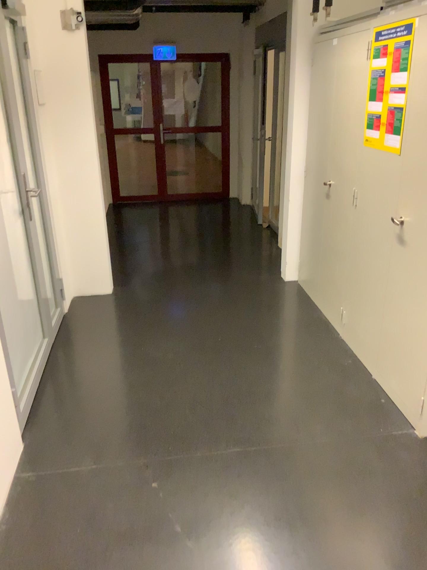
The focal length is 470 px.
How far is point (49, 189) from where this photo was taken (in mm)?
3340

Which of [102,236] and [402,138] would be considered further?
[102,236]

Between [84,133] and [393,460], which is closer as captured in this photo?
[393,460]

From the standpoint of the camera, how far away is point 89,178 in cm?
366

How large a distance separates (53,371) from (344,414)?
1.70 m

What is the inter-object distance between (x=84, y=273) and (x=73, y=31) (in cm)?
177

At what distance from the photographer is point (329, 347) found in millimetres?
3068

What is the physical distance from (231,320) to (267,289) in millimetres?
629

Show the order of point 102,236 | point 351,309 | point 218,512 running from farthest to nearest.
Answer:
point 102,236
point 351,309
point 218,512

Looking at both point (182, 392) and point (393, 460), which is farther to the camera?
point (182, 392)

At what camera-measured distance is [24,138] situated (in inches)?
109

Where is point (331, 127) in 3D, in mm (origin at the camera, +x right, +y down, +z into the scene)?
(789, -1007, 3145)

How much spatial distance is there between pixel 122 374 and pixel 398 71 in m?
2.19

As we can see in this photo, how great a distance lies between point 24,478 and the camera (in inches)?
81.8

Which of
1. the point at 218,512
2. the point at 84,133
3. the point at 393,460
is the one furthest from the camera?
the point at 84,133

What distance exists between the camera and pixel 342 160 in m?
2.99

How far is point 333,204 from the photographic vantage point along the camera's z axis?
3.20 m

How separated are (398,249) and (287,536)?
54.8 inches

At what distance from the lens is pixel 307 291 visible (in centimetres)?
384

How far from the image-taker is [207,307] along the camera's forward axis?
12.1 ft

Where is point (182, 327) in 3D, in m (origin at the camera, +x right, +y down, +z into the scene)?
(-0.22, 0.35, 3.39)

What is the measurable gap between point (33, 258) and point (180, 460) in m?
1.59

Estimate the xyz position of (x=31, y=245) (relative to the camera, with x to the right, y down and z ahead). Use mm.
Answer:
(-1120, -208, 2924)
